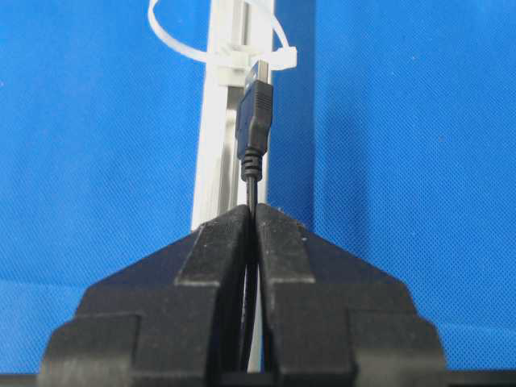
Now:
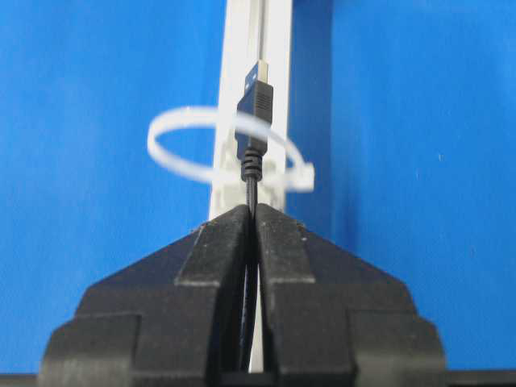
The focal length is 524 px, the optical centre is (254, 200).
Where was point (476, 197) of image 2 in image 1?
[445, 90]
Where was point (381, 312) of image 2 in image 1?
on the gripper
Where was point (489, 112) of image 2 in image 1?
[459, 18]
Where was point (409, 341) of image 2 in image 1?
on the gripper
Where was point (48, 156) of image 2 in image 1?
[59, 58]
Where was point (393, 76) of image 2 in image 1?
out of view
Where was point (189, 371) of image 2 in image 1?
on the gripper
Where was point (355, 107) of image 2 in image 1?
[336, 15]
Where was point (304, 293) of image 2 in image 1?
on the gripper
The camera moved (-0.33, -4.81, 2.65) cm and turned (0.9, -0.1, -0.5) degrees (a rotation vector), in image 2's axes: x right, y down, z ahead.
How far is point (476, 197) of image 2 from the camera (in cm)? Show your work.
Same point in image 1: (445, 90)
Lens distortion: small
Corrected for the turn = (445, 90) rotated by (-0.9, 0.1, 0.5) degrees = (446, 100)
Shift in y = 100 - 197 = -97 px
Pixels from centre = 100 - 200 = -100 px
Depth = (focal length × move down - pixels from centre × move ahead) / shift = (524 × (-4.81) - (-100) × 2.65) / (-97) = (-2520.44 - (-265)) / (-97) = -2255.44 / (-97) = 23.3 cm
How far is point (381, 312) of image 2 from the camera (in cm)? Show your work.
Same point in image 1: it moves with the camera, so can't triangulate
Depth ≈ 8.2 cm
